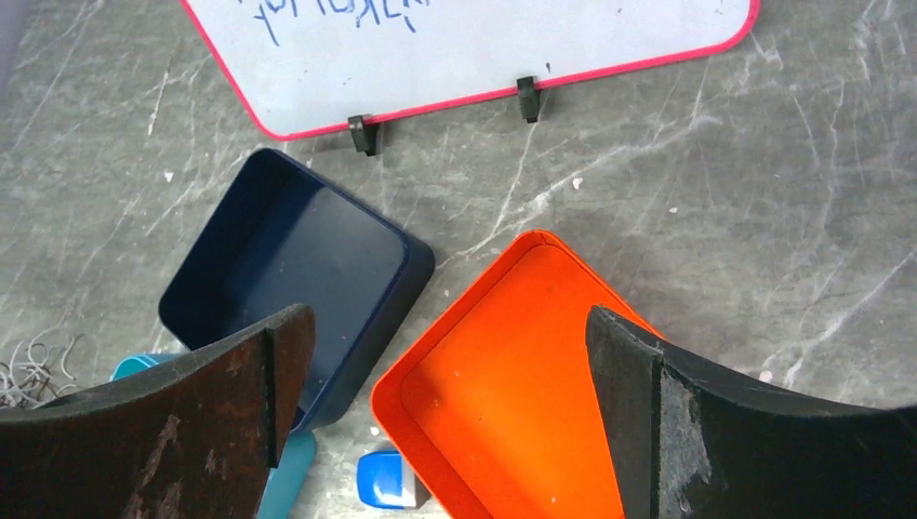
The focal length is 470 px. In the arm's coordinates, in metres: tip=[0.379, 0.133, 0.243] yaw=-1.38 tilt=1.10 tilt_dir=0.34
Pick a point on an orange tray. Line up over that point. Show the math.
Orange tray: pixel (486, 404)
Spot straight below the gripper: (543, 340)
Offset right in the picture ≈ -0.047 m
Offset up in the picture ≈ -0.050 m
Picture right, in the arm's axes = (cos(yaw), sin(yaw)) = (cos(-1.38), sin(-1.38)) = (0.190, -0.982)
Picture up, in the arm's axes = (-sin(yaw), cos(yaw)) = (0.982, 0.190)
Move = offset right × picture right + offset up × picture up = -0.047 × (0.190, -0.982) + (-0.050) × (0.982, 0.190) = (-0.058, 0.037) m
Target = tip + move = (0.379, 0.133) + (-0.058, 0.037) = (0.321, 0.170) m
Distance to move = √((-0.058)² + 0.037²) = 0.069 m
Already lined up (within 0.02 m)? 0.069 ≥ 0.02, so no
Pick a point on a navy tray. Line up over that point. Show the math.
Navy tray: pixel (294, 245)
Spot straight below the gripper: (543, 340)
Offset right in the picture ≈ -0.233 m
Offset up in the picture ≈ 0.090 m
Picture right, in the arm's axes = (cos(yaw), sin(yaw)) = (cos(-1.38), sin(-1.38)) = (0.190, -0.982)
Picture up, in the arm's axes = (-sin(yaw), cos(yaw)) = (0.982, 0.190)
Move = offset right × picture right + offset up × picture up = -0.233 × (0.190, -0.982) + 0.090 × (0.982, 0.190) = (0.044, 0.246) m
Target = tip + move = (0.379, 0.133) + (0.044, 0.246) = (0.423, 0.379) m
Distance to move = √(0.044² + 0.246²) = 0.250 m
Already lined up (within 0.02 m)? 0.250 ≥ 0.02, so no
